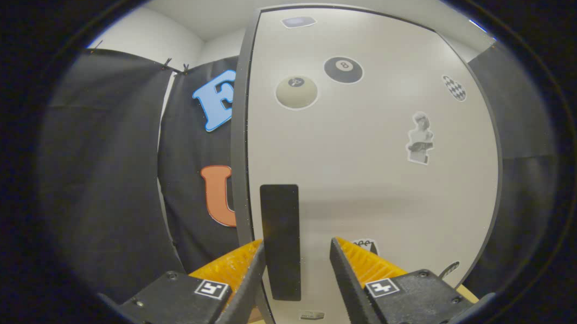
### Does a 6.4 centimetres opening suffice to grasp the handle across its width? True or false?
true

